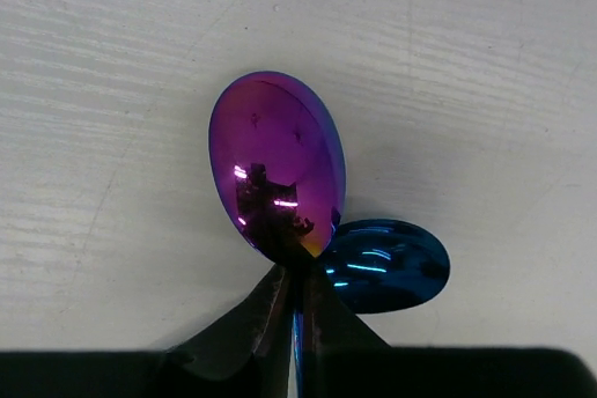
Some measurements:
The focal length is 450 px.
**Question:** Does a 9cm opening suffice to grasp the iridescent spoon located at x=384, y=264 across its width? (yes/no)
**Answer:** Yes.

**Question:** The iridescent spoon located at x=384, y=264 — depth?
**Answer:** It's roughly 13.7cm from the lens.

